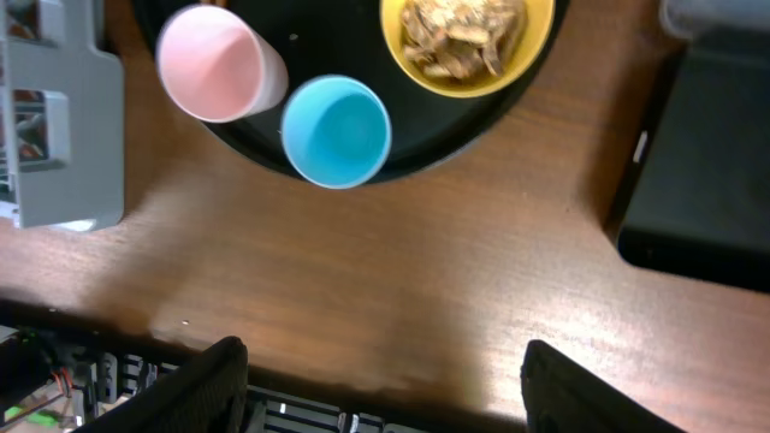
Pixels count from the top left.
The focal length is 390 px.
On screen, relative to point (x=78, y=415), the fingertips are higher.
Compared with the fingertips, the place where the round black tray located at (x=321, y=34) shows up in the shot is higher.
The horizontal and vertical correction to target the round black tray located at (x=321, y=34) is 0.05 m left and 0.07 m up.
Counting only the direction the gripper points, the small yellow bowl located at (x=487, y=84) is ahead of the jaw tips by 0.23 m.
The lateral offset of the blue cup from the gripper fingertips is 0.04 m left.
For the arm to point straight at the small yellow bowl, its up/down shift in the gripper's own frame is 0.04 m up.
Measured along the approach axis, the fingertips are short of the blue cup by 0.27 m.
